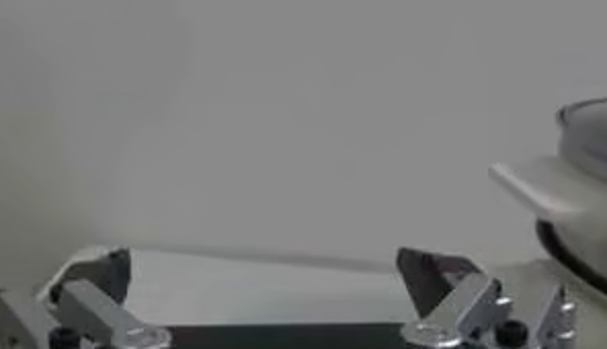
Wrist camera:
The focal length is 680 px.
Prompt: So how far away from us is point [425, 228] in this picture? (in inches) Leave out the unit.
Response: 28.8

Prompt: Point [85, 220] — depth? (in inches) Leave out the unit.
Response: 29.3

Prompt: how far point [85, 220] from point [44, 35]
(in inches) Leave out the unit.
Response: 8.3

Prompt: depth of point [357, 276]
(in inches) Leave out the unit.
Response: 28.4

Prompt: distance camera point [44, 35]
(in inches) Leave out the unit.
Response: 27.2

Prompt: distance from camera to point [304, 136]? (in inches) Leave out the unit.
Response: 28.0

Prompt: I'd like the distance from the camera to point [60, 60]. (in inches) Leave out the unit.
Response: 27.5

Prompt: What's the 3D distance point [425, 228] to point [275, 286]? (in inches) Leave out the unit.
Response: 6.7

